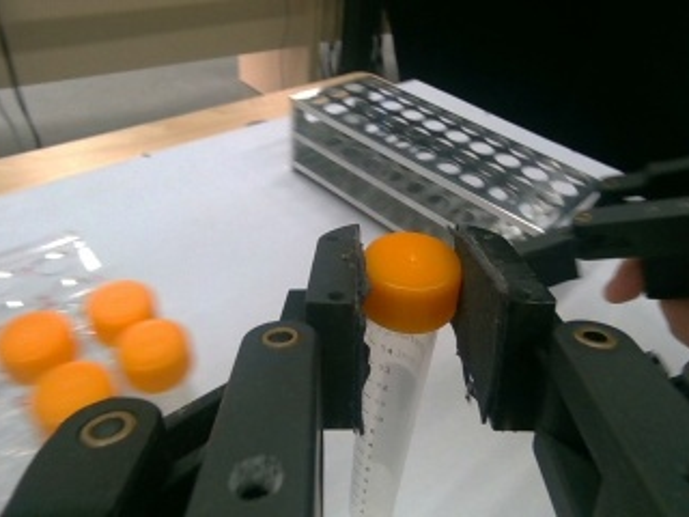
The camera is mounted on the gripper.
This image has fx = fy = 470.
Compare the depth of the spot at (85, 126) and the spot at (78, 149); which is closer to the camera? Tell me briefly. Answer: the spot at (78, 149)
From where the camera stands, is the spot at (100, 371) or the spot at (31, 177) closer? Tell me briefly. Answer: The spot at (100, 371), it seems.
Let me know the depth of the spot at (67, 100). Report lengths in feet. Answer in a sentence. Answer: I'd estimate 6.6 ft.
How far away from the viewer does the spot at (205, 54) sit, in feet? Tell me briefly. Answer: Approximately 5.2 ft.
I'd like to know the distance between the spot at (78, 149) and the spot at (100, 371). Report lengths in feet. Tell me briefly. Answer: 1.4 ft or so.
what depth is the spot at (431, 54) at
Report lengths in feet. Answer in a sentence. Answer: Its depth is about 4.5 ft.
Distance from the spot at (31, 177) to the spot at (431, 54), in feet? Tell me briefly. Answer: Straight line: 4.0 ft.
